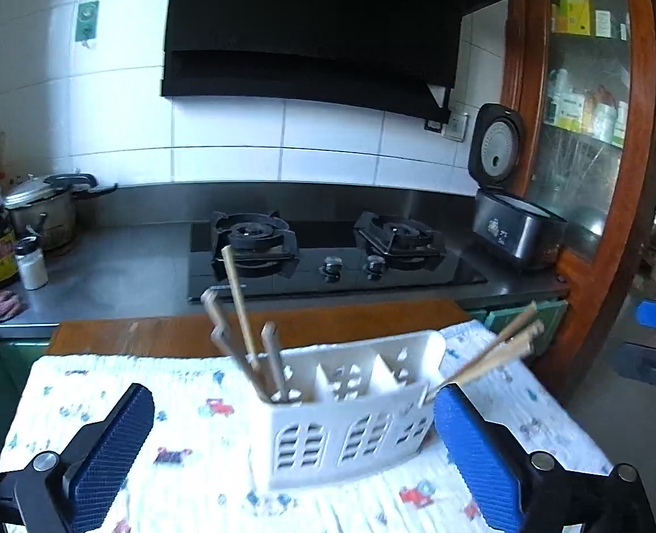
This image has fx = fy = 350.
The z-distance from the camera to the rice cooker seen at (512, 217) is 95.6 centimetres.
The z-distance from the camera to the pot seen at (47, 206) is 66.5 centimetres.
The z-distance from the camera to the white slotted utensil holder seen at (350, 413) is 26.5 centimetres.
The z-distance from the camera to point (356, 187) is 114.5 centimetres.
